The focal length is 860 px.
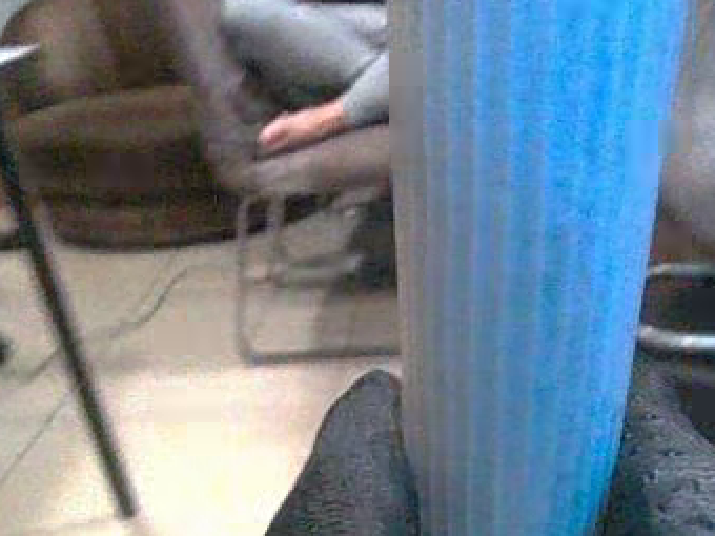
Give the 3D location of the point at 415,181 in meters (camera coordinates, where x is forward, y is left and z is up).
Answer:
(0.068, -0.005, 0.007)

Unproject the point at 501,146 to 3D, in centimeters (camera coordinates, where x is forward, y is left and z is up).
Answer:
(6.1, -1.0, 0.9)

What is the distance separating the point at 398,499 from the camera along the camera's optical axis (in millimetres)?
73

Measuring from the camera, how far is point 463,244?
6.6cm

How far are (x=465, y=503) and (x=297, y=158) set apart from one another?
4.973ft

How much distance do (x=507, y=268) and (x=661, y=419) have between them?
0.092 feet

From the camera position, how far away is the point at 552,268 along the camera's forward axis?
0.063m

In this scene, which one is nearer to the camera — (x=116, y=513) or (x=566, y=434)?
(x=566, y=434)

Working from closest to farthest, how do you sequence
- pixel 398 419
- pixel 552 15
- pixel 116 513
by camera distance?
pixel 552 15
pixel 398 419
pixel 116 513

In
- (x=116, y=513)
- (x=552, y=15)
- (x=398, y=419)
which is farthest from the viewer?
(x=116, y=513)

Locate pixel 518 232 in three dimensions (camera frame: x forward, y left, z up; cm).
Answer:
(6.3, -1.2, 0.3)

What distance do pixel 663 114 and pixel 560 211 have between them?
12 millimetres

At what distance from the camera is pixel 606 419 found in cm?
7.1

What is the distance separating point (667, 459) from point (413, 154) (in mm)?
36

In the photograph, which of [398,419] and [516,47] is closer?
[516,47]

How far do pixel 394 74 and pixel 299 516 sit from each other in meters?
0.036

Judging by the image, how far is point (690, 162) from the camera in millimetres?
989

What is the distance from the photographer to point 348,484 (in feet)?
0.237

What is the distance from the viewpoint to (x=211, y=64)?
155.5 cm

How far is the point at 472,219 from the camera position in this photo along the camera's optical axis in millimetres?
65

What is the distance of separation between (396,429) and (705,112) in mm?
993

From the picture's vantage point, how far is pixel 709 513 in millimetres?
66
